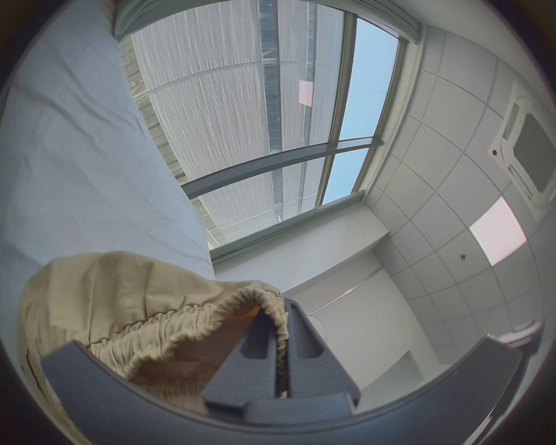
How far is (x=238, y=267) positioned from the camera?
1.93 m

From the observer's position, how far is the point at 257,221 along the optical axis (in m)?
1.95

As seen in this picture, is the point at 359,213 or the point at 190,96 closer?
the point at 190,96

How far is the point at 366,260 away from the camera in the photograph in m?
2.67

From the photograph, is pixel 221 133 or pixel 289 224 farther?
pixel 289 224

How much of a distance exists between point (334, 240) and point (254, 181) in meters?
1.45

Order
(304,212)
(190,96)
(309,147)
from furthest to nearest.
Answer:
1. (304,212)
2. (309,147)
3. (190,96)

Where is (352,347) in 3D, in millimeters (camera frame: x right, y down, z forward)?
(1252, 2085, 1880)

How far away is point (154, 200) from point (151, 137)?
482 mm

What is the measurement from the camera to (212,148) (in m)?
1.11

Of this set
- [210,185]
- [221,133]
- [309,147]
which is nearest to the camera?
[221,133]

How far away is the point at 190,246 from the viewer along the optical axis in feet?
2.93

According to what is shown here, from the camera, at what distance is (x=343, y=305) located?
226.3cm

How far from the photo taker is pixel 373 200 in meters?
2.32

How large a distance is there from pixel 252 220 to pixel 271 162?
2.660 feet

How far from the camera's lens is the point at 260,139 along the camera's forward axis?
1242 mm

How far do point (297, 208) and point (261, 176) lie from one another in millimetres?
870

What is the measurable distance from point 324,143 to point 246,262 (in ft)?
5.87

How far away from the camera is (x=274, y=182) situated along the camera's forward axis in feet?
5.22

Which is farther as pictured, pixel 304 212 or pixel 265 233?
pixel 304 212

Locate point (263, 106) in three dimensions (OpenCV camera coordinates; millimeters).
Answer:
(-114, -928, 1012)

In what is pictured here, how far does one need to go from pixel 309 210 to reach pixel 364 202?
1180 millimetres

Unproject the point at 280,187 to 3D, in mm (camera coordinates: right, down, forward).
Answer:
(32, -408, 1698)
